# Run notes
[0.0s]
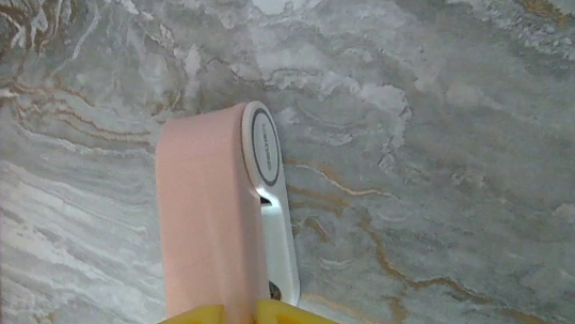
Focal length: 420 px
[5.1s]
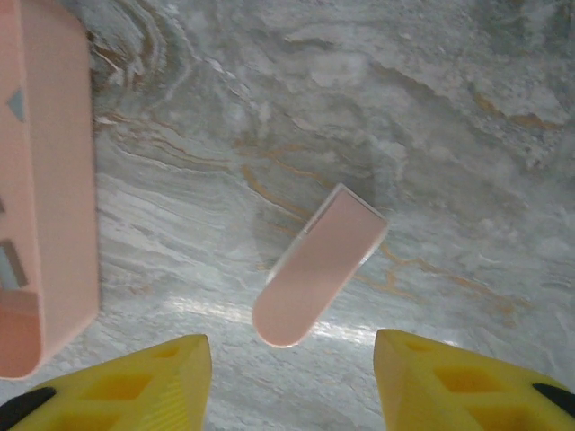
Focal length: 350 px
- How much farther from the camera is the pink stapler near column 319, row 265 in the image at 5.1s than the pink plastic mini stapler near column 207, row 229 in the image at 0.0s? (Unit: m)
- 0.031 m
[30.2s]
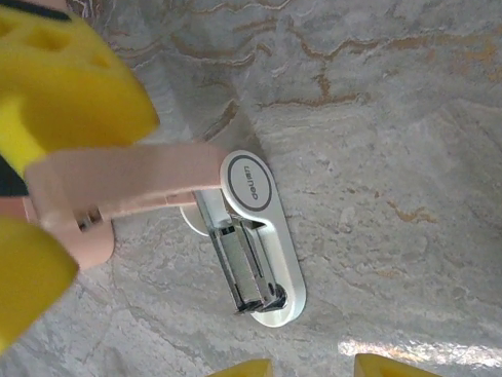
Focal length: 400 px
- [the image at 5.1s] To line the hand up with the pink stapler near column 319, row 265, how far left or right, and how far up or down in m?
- 0.010 m right and 0.002 m up
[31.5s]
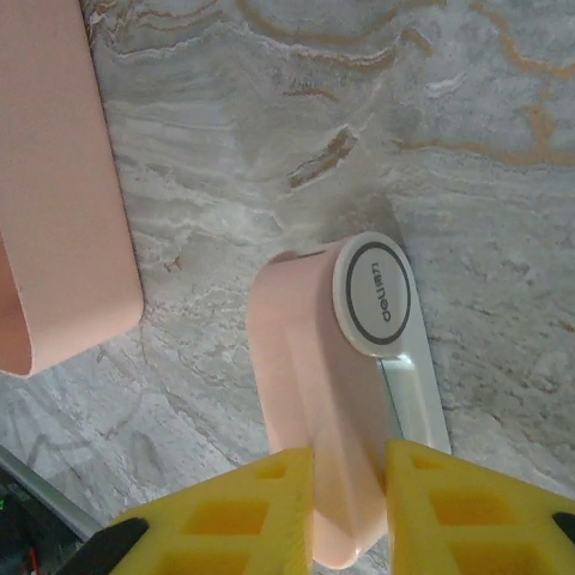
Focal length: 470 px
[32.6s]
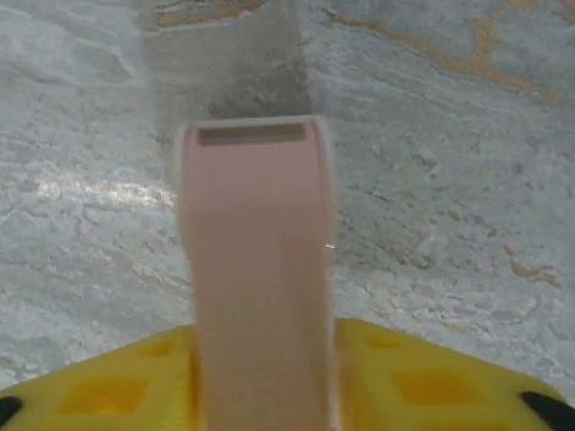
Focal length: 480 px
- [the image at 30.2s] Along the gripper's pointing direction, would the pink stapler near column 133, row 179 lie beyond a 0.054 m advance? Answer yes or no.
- no
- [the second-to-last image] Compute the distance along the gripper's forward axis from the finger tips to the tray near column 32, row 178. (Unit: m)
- 0.082 m
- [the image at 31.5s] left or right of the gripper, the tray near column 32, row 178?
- left
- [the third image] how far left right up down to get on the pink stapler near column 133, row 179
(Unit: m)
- 0.050 m left and 0.036 m up
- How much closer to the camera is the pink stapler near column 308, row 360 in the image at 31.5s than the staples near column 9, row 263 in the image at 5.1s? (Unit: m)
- 0.108 m
